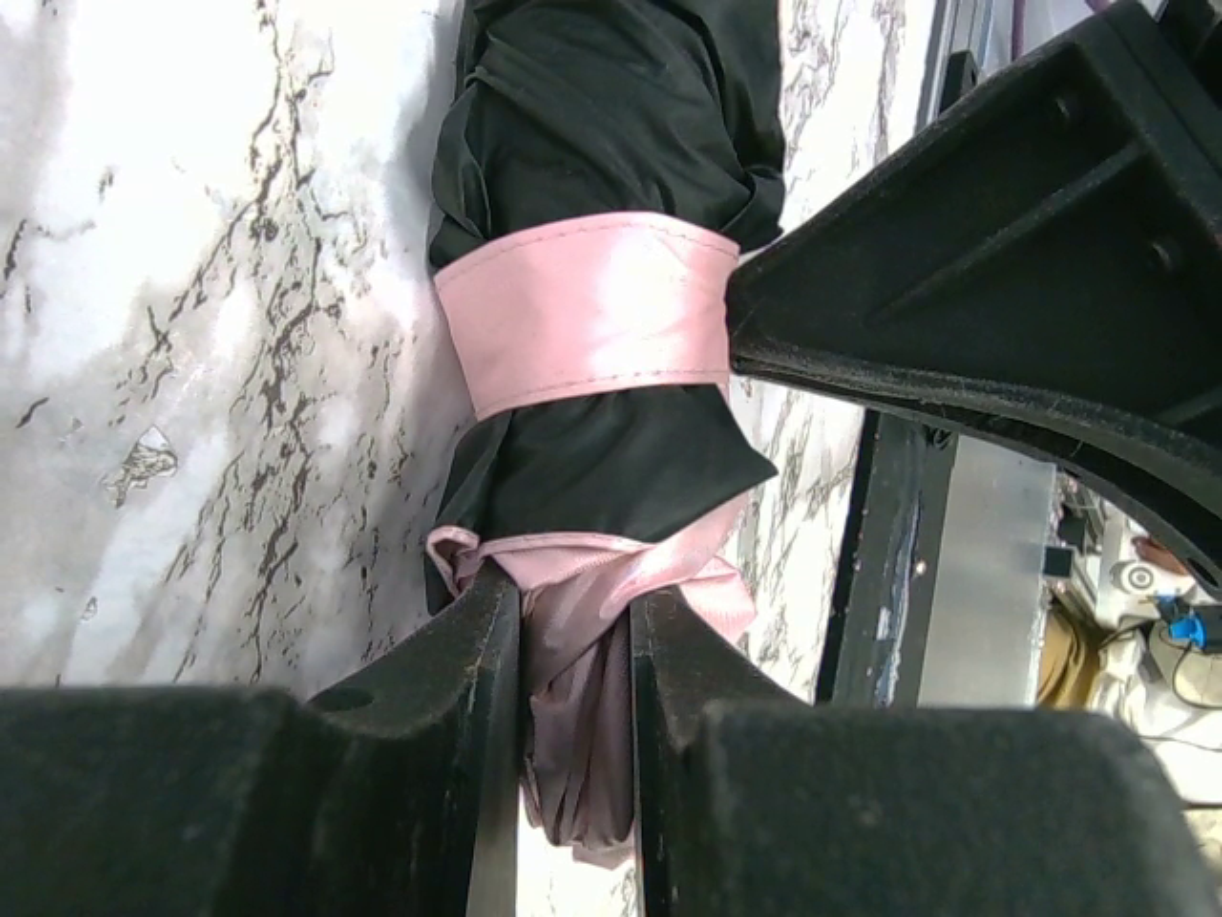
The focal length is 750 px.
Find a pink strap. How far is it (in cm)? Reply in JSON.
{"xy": [592, 304], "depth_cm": 12.6}
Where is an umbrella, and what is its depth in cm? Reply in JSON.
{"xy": [613, 144], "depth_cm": 12.9}
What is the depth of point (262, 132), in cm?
12.0
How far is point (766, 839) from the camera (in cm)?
3.0
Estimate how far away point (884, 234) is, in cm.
13.9
